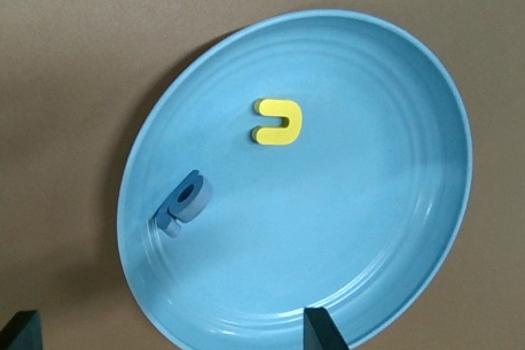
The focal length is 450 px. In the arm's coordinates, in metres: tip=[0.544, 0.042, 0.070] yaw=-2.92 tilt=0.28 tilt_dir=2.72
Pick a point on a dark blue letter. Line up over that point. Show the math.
Dark blue letter: at (183, 204)
Going straight down, the gripper lands at: (151, 239)
Error right in the image ≈ 0.015 m
Error up in the image ≈ 0.021 m
Image right, in the arm's axes = (cos(yaw), sin(yaw)) = (cos(-2.92), sin(-2.92)) = (-0.976, -0.220)
Image up, in the arm's axes = (-sin(yaw), cos(yaw)) = (0.220, -0.976)
Move = error right × image right + error up × image up = 0.015 × (-0.976, -0.220) + 0.021 × (0.220, -0.976) = (-0.010, -0.024) m
Target = tip + move = (0.544, 0.042) + (-0.010, -0.024) = (0.534, 0.018) m
Length of the move = √((-0.010)² + (-0.024)²) = 0.026 m
Lined up before moving (within 0.02 m)? 0.026 ≥ 0.02, so no
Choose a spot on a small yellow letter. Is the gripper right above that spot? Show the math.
Small yellow letter: at (294, 122)
Going straight down, the gripper lands at: (151, 239)
Error right in the image ≈ 0.075 m
Error up in the image ≈ 0.055 m
Image right, in the arm's axes = (cos(yaw), sin(yaw)) = (cos(-2.92), sin(-2.92)) = (-0.976, -0.220)
Image up, in the arm's axes = (-sin(yaw), cos(yaw)) = (0.220, -0.976)
Move = error right × image right + error up × image up = 0.075 × (-0.976, -0.220) + 0.055 × (0.220, -0.976) = (-0.061, -0.070) m
Target = tip + move = (0.544, 0.042) + (-0.061, -0.070) = (0.483, -0.028) m
Length of the move = √((-0.061)² + (-0.070)²) = 0.093 m
Lined up (within 0.02 m)? 0.093 ≥ 0.02, so no
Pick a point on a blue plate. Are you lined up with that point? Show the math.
Blue plate: at (406, 255)
Going straight down, the gripper lands at: (151, 239)
Error right in the image ≈ 0.152 m
Error up in the image ≈ -0.031 m
Image right, in the arm's axes = (cos(yaw), sin(yaw)) = (cos(-2.92), sin(-2.92)) = (-0.976, -0.220)
Image up, in the arm's axes = (-sin(yaw), cos(yaw)) = (0.220, -0.976)
Move = error right × image right + error up × image up = 0.152 × (-0.976, -0.220) + (-0.031) × (0.220, -0.976) = (-0.155, -0.003) m
Target = tip + move = (0.544, 0.042) + (-0.155, -0.003) = (0.389, 0.039) m
Length of the move = √((-0.155)² + (-0.003)²) = 0.155 m
Lined up (within 0.02 m)? 0.155 ≥ 0.02, so no
